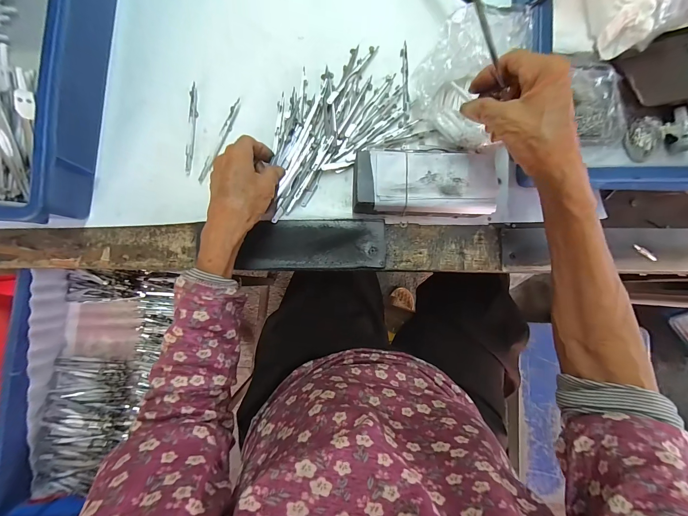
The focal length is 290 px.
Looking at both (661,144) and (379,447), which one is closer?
(379,447)

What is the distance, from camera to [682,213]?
378 mm

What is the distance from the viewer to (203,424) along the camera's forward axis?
0.258 m

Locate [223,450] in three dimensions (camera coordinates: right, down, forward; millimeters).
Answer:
(-113, 181, 275)

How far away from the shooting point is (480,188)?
0.315 metres

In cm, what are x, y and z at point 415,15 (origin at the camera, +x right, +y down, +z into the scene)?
(9.2, -31.5, 38.0)

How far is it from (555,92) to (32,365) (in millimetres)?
747

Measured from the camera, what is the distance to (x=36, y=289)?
0.450m

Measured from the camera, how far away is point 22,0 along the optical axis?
0.361 metres

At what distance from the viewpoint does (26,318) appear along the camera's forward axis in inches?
17.38

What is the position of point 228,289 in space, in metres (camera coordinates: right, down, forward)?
(-0.106, 0.029, 0.271)

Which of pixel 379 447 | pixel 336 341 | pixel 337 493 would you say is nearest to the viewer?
pixel 337 493

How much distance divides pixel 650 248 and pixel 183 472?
543 millimetres

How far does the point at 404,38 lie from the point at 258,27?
0.184 meters

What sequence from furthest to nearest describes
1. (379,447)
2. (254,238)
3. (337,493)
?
1. (254,238)
2. (379,447)
3. (337,493)

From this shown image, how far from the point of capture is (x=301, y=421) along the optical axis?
275mm

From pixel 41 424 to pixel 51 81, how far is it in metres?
0.521

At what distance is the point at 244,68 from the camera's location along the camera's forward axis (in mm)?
364

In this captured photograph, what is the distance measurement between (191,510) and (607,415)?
31.0cm

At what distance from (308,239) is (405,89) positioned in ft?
0.722

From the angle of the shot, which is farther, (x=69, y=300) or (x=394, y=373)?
(x=69, y=300)

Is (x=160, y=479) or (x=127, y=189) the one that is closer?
(x=160, y=479)

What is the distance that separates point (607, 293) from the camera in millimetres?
239
